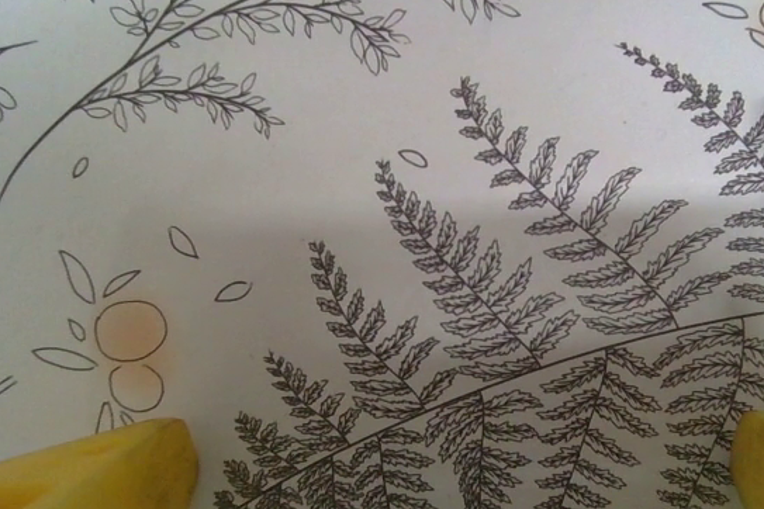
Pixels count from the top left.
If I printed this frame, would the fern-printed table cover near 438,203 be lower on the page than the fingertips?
no
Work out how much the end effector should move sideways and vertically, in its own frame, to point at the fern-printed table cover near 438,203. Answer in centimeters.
0.5 centimeters left, then 3.6 centimeters up
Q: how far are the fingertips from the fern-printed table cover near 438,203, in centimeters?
4.1 centimeters
